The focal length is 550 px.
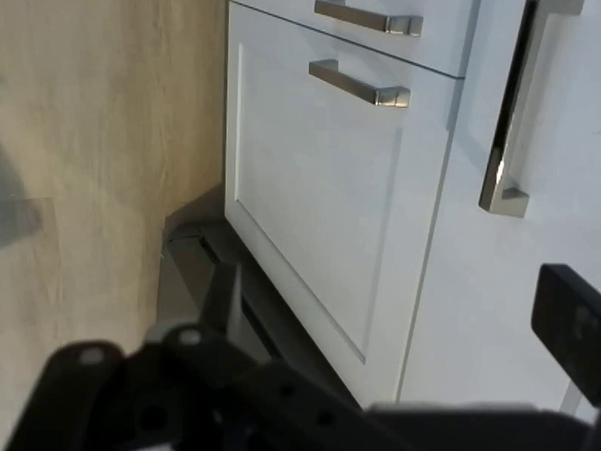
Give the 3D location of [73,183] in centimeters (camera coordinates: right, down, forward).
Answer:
(-41.9, -7.8, 100.1)

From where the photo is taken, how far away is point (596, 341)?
13.3 centimetres

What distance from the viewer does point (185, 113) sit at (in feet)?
3.387

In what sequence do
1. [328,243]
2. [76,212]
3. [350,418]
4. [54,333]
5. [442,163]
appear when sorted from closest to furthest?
[350,418]
[442,163]
[328,243]
[76,212]
[54,333]

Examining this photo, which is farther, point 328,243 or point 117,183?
point 117,183

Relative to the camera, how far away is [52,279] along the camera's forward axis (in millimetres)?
1068

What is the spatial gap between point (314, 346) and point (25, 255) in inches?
23.79

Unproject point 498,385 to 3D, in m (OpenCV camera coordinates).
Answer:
(0.153, 0.123, 0.430)

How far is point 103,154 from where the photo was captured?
1001mm

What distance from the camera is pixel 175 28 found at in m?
0.957

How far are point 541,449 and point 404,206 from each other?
0.432 meters

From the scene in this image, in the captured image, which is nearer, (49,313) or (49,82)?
(49,82)

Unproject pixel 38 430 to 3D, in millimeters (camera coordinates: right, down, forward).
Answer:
(-42, 32, 86)

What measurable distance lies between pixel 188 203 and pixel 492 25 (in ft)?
2.704

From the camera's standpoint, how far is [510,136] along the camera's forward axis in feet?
1.168

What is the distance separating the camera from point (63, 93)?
3.039 ft

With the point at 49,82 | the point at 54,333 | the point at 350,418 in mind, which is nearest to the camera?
the point at 350,418

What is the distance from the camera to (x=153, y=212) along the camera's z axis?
1095mm

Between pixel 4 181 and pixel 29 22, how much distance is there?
0.276 m

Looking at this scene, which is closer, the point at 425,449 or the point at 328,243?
the point at 425,449

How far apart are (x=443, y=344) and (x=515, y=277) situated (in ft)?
0.372

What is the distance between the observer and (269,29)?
74.0cm

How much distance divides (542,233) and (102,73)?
804 mm
